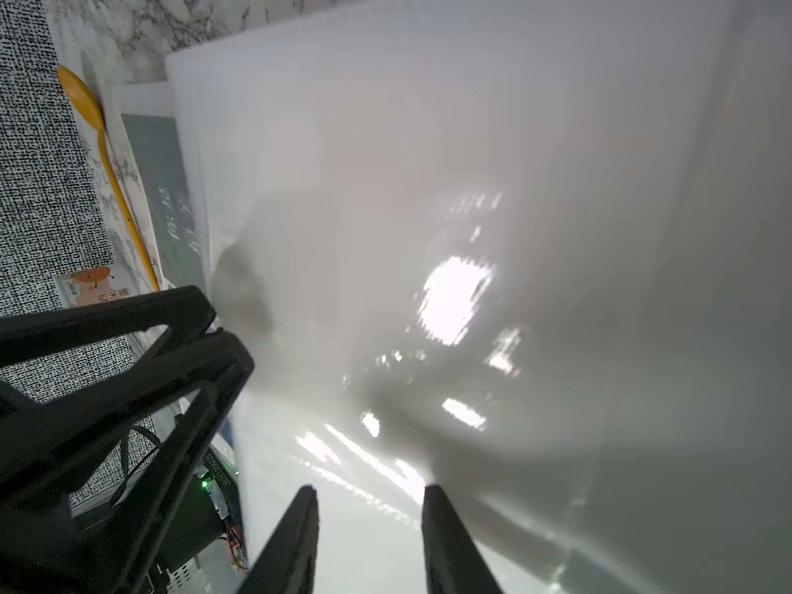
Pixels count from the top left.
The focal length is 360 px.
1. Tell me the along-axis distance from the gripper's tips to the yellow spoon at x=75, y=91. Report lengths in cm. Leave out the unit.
25.8
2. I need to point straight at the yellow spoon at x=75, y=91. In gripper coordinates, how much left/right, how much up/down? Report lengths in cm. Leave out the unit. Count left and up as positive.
(23.7, 10.6)
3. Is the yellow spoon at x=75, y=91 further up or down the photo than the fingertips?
up
